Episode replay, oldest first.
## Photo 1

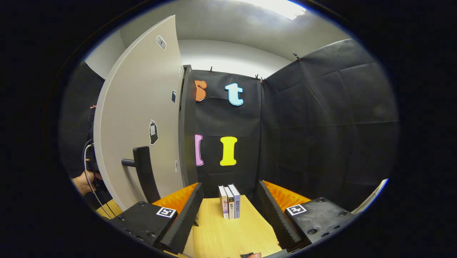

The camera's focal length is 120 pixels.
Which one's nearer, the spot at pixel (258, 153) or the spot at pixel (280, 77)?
Depth-wise, of the spot at pixel (258, 153) and the spot at pixel (280, 77), the nearer is the spot at pixel (280, 77).
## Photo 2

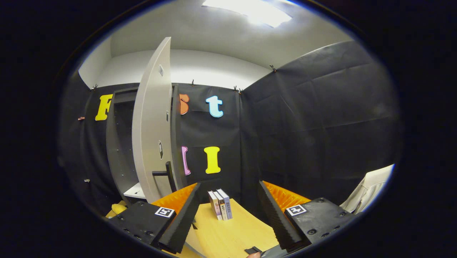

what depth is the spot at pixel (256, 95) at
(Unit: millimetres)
Measured from the camera, the spot at pixel (256, 95) is 1038 mm away.
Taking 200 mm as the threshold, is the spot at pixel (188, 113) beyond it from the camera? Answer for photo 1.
yes
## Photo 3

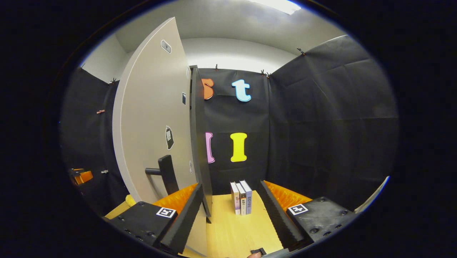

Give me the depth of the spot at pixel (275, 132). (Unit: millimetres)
In this image, the depth of the spot at pixel (275, 132) is roughly 1002 mm.
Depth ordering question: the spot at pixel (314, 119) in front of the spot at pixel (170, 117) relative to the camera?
no
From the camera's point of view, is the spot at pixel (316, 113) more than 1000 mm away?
no
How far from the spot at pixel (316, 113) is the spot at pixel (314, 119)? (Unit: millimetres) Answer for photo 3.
Taking depth into account, the spot at pixel (314, 119) and the spot at pixel (316, 113) are 39 mm apart.
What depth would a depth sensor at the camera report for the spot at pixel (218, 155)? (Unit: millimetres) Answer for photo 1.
The spot at pixel (218, 155) sits 978 mm from the camera.
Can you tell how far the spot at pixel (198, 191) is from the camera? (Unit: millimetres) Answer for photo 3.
The spot at pixel (198, 191) sits 126 mm from the camera.
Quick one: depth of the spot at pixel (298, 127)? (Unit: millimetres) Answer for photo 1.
The camera sees the spot at pixel (298, 127) at a depth of 688 mm.
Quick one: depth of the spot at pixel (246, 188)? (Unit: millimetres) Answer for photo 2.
Along the camera's viewing axis, the spot at pixel (246, 188) is 1084 mm out.
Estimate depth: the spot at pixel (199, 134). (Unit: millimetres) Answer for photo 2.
The spot at pixel (199, 134) has a depth from the camera of 1033 mm.
